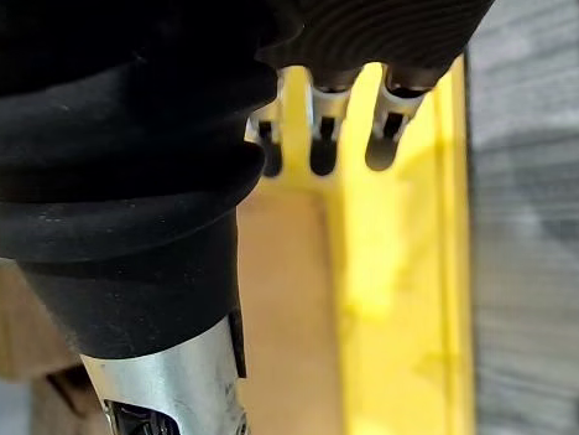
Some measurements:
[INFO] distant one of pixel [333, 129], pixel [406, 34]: pixel [333, 129]
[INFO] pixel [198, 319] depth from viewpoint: 3.1 in
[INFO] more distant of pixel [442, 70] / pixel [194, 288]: pixel [442, 70]
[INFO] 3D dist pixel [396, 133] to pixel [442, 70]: 2.2 in
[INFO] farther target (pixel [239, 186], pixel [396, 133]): pixel [396, 133]
